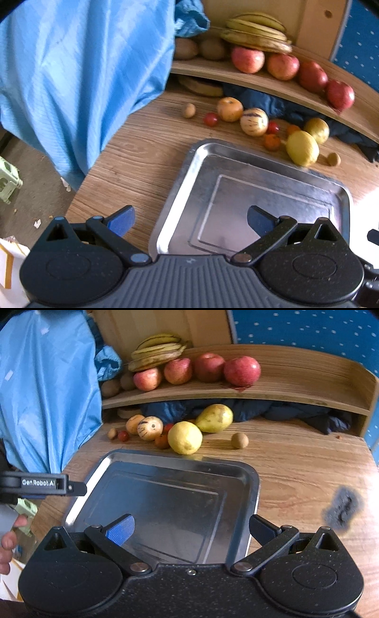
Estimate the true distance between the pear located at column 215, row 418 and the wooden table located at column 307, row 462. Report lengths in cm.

17 centimetres

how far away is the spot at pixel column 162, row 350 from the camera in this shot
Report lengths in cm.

31 centimetres

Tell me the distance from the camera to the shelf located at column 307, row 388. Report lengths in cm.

25 centimetres

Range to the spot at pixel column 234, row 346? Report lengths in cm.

29 centimetres

